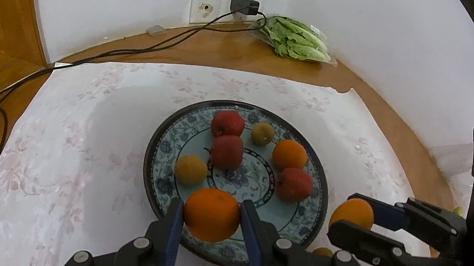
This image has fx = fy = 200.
Judging sizes from this photo as if everything were the same distance away, would you overestimate or underestimate the size of the brown-green fruit seen at x=189, y=168 relative to the charger? Format: JSON
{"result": "overestimate"}
Sorting objects by depth in ascending order, with depth measured from the camera, which comes last, the charger or the brown-green fruit seen at x=189, y=168? Format: JSON
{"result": "the charger"}
